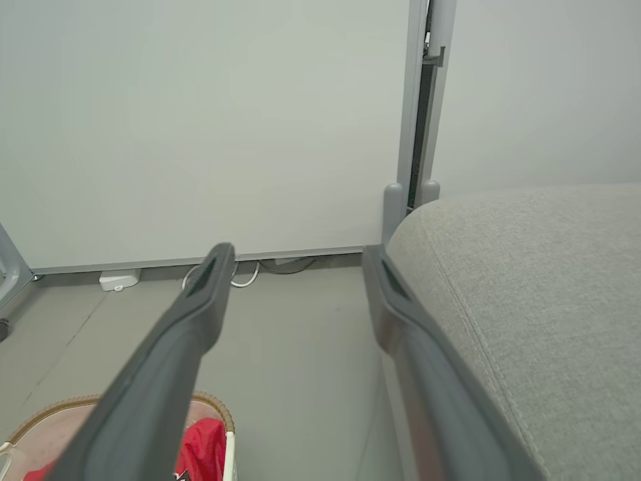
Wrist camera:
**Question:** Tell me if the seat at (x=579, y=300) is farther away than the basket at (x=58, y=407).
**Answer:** No.

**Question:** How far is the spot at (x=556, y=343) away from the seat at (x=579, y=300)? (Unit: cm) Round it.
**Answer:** 5 centimeters.

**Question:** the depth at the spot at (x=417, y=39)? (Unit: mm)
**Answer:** 565 millimeters.

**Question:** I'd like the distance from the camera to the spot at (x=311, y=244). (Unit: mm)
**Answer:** 794 millimeters.

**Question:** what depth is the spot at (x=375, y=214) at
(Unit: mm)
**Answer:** 756 millimeters.

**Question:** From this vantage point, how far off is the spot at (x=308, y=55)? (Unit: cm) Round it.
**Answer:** 57 centimeters.

